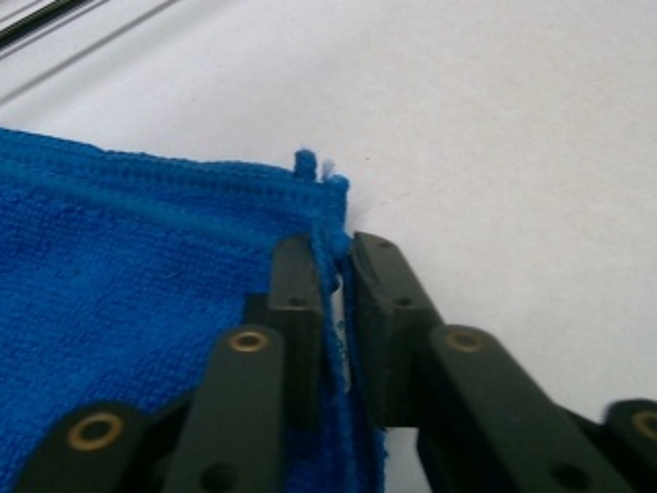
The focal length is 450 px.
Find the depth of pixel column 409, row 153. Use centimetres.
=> 13.6 centimetres
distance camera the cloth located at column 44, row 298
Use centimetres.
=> 9.4 centimetres
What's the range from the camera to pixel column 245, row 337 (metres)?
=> 0.070 metres
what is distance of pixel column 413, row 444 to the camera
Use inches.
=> 3.4 inches
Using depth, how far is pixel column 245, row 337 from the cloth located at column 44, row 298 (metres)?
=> 0.056 metres
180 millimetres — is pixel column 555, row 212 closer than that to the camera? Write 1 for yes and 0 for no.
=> 1
